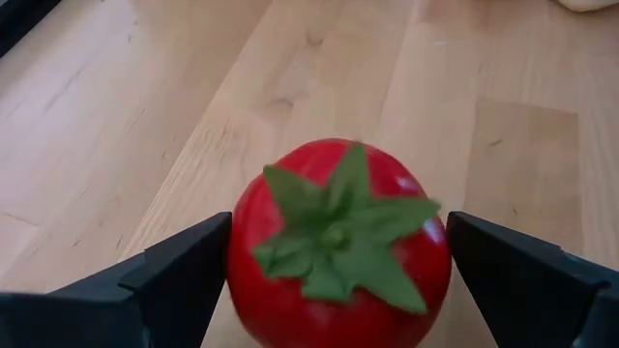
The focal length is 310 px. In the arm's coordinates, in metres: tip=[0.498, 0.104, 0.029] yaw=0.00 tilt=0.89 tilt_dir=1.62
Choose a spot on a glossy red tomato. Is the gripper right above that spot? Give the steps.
Glossy red tomato: at (338, 252)
Spot straight below the gripper: (341, 231)
Gap right in the picture ≈ -0.002 m
Gap up in the picture ≈ -0.017 m
Picture right, in the arm's axes = (cos(yaw), sin(yaw)) = (cos(0.00), sin(0.00)) = (1.000, 0.000)
Picture up, in the arm's axes = (-sin(yaw), cos(yaw)) = (0.000, 1.000)
Move = gap right × picture right + gap up × picture up = -0.002 × (1.000, 0.000) + (-0.017) × (0.000, 1.000) = (-0.002, -0.017) m
Target = tip + move = (0.498, 0.104) + (-0.002, -0.017) = (0.496, 0.087) m
Distance to move = √((-0.002)² + (-0.017)²) = 0.017 m
Lined up (within 0.02 m)? 0.017 < 0.02, so yes
